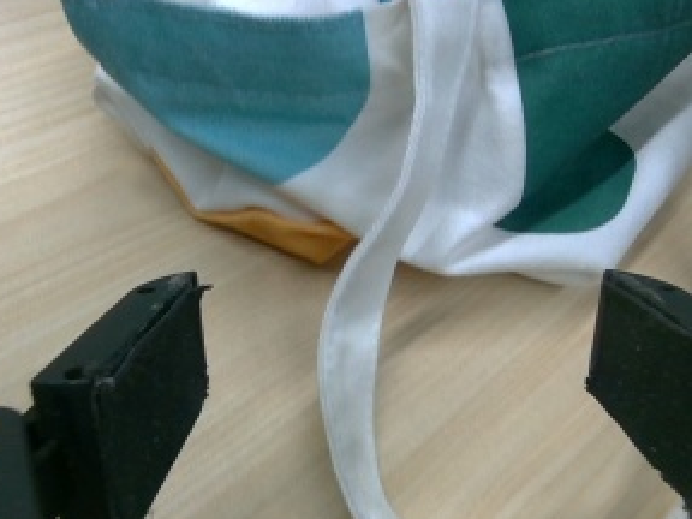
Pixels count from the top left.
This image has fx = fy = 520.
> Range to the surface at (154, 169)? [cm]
20.3 cm
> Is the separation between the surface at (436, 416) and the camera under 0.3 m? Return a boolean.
true
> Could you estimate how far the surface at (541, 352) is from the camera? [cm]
18.5 cm
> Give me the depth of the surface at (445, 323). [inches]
7.3 in
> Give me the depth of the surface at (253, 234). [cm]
18.6 cm
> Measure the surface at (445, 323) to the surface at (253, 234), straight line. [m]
0.075 m
